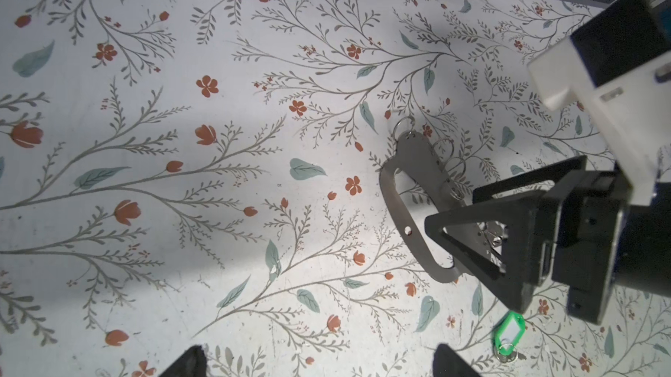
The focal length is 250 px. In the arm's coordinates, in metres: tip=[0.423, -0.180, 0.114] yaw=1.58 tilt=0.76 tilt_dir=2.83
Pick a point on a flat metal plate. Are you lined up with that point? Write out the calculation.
Flat metal plate: at (414, 174)
Spot straight below the gripper: (277, 323)
Error right in the image ≈ 0.131 m
Error up in the image ≈ 0.123 m
Image right, in the arm's axes = (cos(yaw), sin(yaw)) = (cos(1.58), sin(1.58)) = (-0.009, 1.000)
Image up, in the arm's axes = (-sin(yaw), cos(yaw)) = (-1.000, -0.009)
Move = error right × image right + error up × image up = 0.131 × (-0.009, 1.000) + 0.123 × (-1.000, -0.009) = (-0.124, 0.130) m
Target = tip + move = (0.423, -0.180) + (-0.124, 0.130) = (0.299, -0.050) m
Length of the move = √((-0.124)² + 0.130²) = 0.180 m
Lined up (within 0.02 m)? 0.180 ≥ 0.02, so no
